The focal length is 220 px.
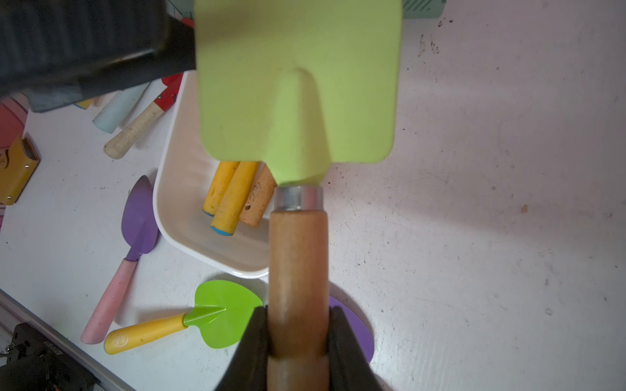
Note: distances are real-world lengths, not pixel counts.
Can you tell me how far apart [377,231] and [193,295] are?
237 mm

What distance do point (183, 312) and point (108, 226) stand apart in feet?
0.592

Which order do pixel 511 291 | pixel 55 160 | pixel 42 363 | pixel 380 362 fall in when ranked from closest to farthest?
pixel 511 291
pixel 380 362
pixel 42 363
pixel 55 160

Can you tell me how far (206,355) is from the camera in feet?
0.871

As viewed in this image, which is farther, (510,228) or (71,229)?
(71,229)

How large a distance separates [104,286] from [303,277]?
397 mm

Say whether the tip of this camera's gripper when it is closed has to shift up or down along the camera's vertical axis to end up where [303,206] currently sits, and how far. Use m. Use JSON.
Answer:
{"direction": "up", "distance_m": 0.046}

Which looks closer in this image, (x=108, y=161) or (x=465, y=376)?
(x=465, y=376)

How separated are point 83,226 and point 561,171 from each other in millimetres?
595

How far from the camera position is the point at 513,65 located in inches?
7.88

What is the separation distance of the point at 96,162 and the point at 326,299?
447 mm

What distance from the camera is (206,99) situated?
0.255 feet

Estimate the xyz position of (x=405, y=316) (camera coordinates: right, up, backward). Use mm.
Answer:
(98, -108, -207)

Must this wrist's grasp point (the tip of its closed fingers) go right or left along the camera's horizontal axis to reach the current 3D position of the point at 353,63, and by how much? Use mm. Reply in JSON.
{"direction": "right", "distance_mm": 18}

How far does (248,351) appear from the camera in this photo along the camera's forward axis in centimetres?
7.0

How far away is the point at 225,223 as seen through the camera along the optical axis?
0.228 m

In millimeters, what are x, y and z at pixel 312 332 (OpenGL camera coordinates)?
(4, -45, -77)

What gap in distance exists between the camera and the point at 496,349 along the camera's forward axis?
0.608 feet

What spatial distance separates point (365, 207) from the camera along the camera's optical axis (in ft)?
0.744

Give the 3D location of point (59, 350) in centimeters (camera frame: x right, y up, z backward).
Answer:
(-37.4, -22.4, -33.6)

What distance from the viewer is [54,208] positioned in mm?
378

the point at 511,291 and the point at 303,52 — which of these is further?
the point at 511,291

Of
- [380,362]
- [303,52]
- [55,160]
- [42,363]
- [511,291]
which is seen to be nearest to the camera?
[303,52]

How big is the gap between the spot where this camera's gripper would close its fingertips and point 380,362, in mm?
169

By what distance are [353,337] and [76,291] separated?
47.1 cm

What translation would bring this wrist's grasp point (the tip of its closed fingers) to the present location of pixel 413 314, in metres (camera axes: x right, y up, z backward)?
(0.103, -0.054, -0.110)

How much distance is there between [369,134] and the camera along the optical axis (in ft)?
0.278
